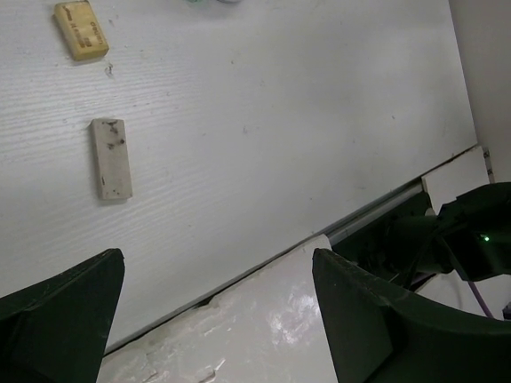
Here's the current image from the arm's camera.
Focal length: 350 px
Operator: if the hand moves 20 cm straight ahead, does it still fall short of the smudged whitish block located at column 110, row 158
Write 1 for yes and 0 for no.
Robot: 0
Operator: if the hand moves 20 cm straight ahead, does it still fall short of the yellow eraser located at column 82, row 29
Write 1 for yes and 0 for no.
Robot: 0
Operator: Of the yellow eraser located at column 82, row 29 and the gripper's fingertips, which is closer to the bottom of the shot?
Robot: The gripper's fingertips are closer to the bottom edge than the yellow eraser located at column 82, row 29.
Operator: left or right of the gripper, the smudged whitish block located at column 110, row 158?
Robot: Left!
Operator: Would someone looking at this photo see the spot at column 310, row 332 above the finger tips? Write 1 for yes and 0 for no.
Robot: 0.
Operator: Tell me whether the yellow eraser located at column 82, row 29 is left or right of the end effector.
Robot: I'd say left.
